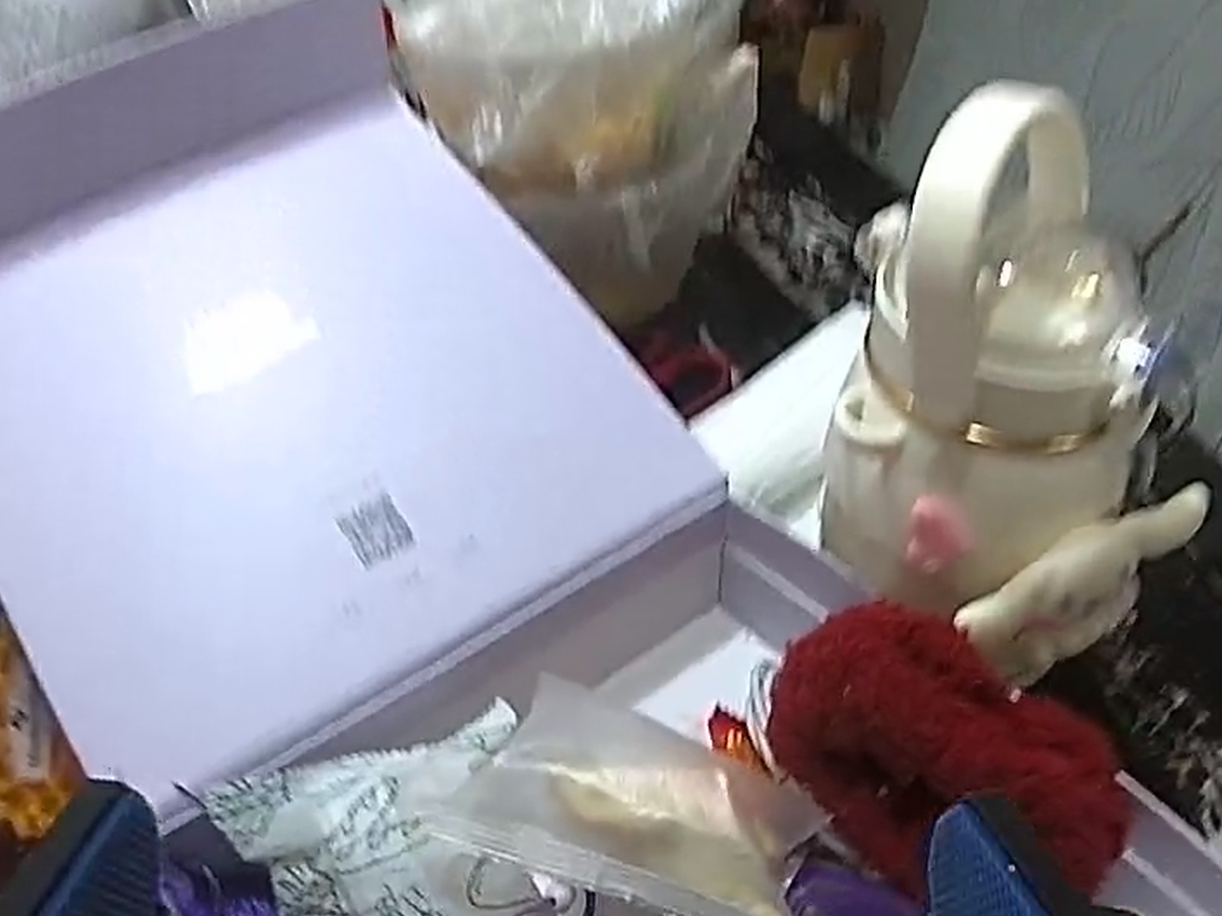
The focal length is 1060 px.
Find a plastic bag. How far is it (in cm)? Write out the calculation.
Location: (602, 799)
Endpoints: (496, 757), (787, 867)
Size in pixels = sqrt((787 - 496)^2 + (867 - 757)^2) = 311 px
Real size ≈ 7.9 cm
Depth = focal length * real size / size in pixels = 1060 * 7.9 / 311 = 26.9 cm
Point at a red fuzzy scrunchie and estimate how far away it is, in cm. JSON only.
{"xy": [889, 714], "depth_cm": 25.2}
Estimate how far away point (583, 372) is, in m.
0.36
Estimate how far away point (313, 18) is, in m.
0.38
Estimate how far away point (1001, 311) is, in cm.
25.5
